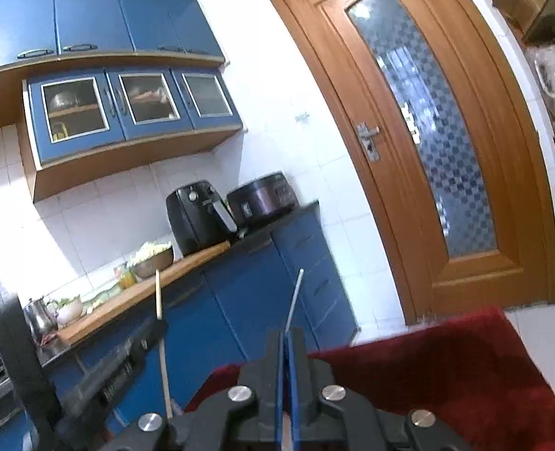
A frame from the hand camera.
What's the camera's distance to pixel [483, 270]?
42.5 inches
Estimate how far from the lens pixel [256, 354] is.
37.2 inches
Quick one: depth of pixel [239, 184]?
67.4 inches
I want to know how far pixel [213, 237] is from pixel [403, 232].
33.8 inches
